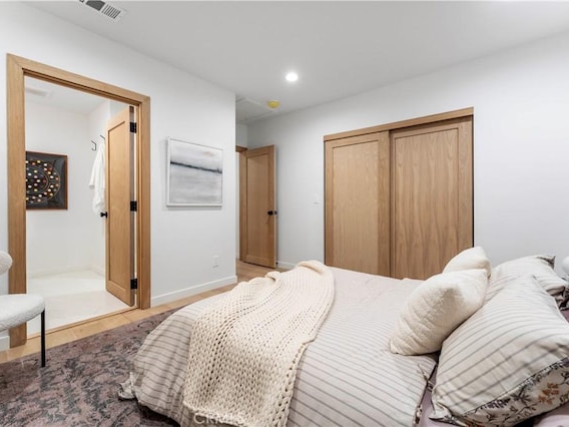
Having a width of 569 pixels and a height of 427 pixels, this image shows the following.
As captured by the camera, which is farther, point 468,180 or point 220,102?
point 220,102

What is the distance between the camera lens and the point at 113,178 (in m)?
3.15

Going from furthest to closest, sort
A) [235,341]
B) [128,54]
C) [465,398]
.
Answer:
1. [128,54]
2. [235,341]
3. [465,398]

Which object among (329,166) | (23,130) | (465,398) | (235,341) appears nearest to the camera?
(465,398)

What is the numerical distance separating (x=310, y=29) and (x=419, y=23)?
894 millimetres

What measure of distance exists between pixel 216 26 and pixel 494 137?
2.84 m

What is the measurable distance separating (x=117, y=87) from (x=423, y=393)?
3141 millimetres

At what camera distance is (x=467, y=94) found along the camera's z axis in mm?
2892

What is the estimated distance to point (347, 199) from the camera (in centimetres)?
384

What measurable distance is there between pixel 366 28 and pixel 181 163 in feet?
7.31

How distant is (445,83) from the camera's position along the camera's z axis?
9.92 ft

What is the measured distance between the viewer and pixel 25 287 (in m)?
2.08

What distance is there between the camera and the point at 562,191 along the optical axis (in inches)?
94.9

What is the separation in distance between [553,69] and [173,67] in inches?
145

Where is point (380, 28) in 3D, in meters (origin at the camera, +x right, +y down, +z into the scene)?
(0.81, -1.56, 2.30)

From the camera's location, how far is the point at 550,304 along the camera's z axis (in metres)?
0.96

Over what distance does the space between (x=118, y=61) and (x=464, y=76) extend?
349 cm

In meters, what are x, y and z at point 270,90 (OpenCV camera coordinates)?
(-0.18, -1.62, 3.59)

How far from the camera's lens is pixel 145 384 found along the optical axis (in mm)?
1344

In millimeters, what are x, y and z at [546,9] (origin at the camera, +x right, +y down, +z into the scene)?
(2013, -1568, 2103)

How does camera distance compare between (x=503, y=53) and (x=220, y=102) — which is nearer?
(x=503, y=53)

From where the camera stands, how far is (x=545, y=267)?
1.37 metres
